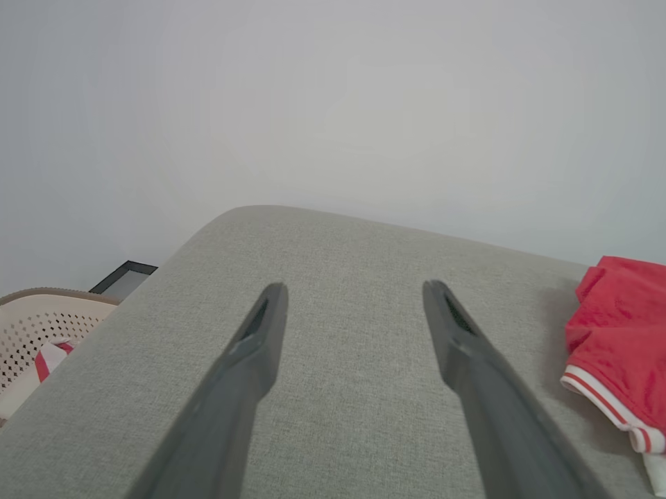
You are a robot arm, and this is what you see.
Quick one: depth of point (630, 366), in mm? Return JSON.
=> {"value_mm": 239}
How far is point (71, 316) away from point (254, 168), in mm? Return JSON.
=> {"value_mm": 456}
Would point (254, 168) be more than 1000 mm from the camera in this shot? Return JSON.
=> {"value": false}
